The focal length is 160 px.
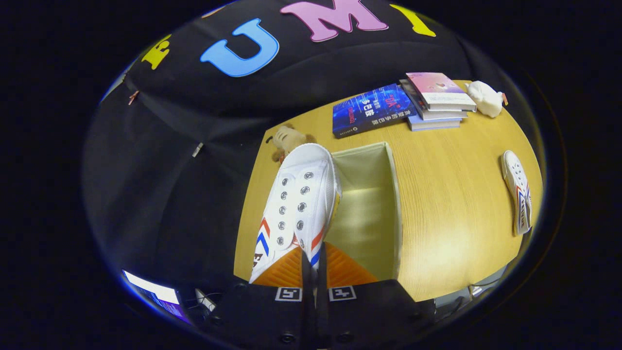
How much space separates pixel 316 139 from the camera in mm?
565

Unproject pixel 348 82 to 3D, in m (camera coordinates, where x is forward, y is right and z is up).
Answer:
(0.571, 0.149, 0.503)

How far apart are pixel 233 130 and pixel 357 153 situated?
872 millimetres

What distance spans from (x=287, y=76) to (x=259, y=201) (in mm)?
626

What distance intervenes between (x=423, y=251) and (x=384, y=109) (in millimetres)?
423

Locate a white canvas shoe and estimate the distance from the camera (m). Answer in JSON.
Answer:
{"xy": [296, 203], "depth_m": 0.153}

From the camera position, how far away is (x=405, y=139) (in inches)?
15.08

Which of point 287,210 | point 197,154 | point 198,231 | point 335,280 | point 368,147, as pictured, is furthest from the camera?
point 197,154

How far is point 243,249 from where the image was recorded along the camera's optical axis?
499 mm

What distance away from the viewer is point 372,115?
0.40 m

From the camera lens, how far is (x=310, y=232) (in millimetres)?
131

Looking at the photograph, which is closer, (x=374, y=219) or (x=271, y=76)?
(x=374, y=219)

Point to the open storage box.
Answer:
(396, 203)

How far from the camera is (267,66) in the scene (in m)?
0.49

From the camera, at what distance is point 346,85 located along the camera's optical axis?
1.914 ft

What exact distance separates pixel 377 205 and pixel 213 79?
90.1 cm

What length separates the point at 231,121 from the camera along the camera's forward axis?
0.78 metres

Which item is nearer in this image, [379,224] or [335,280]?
[335,280]

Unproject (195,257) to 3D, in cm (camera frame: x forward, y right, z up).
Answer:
(57.9, -65.1, -47.6)
